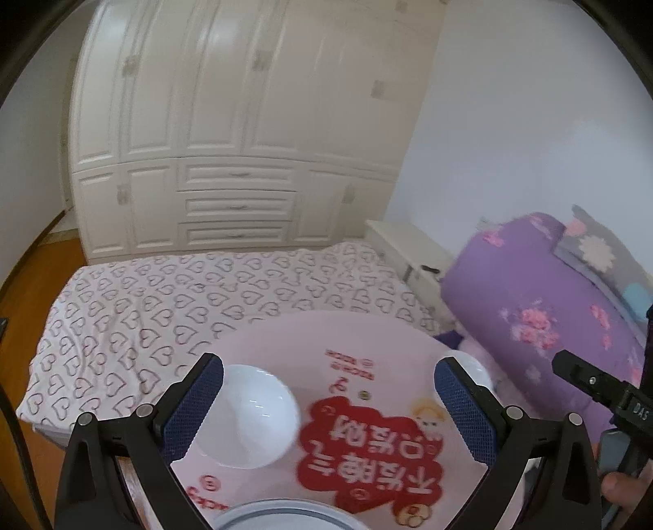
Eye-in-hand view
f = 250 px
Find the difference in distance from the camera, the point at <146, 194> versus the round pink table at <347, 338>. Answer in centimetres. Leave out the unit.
85.7
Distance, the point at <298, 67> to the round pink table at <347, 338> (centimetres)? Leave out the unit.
154.8
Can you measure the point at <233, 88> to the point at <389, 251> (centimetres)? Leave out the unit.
134.2
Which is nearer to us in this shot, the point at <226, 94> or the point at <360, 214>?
point at <226, 94>
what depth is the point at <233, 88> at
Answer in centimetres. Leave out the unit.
109.4
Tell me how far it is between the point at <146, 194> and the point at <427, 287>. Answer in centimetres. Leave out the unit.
178.1
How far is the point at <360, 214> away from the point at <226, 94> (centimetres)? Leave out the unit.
133.5
